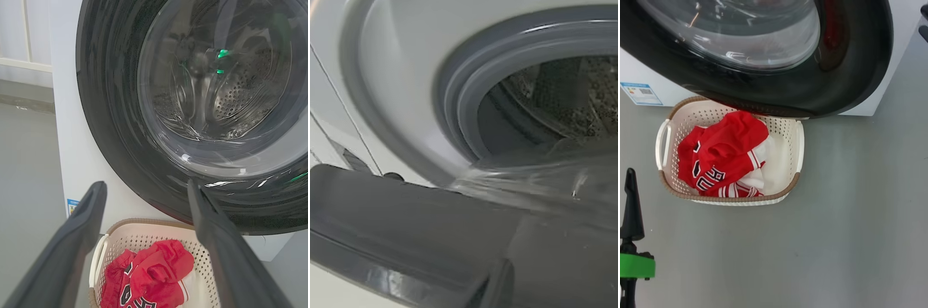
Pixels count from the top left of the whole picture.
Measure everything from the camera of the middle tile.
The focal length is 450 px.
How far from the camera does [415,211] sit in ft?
0.604

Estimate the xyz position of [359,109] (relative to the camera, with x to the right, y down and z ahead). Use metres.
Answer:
(-0.077, -0.033, 0.374)

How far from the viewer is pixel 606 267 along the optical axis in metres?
0.138

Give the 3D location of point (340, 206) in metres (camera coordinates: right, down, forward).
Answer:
(-0.050, 0.022, 0.199)

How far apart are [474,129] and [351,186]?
0.180 meters

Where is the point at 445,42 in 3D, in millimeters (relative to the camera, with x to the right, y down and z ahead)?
(-10, -66, 280)

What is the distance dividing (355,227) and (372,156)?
26.6cm

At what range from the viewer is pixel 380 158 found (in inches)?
17.70

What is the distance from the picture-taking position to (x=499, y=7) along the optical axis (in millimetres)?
237

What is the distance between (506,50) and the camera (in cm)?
26.1

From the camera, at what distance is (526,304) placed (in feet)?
0.450

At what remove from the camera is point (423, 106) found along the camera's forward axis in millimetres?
367

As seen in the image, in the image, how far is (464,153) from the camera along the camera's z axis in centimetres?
41.5

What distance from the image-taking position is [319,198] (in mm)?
203
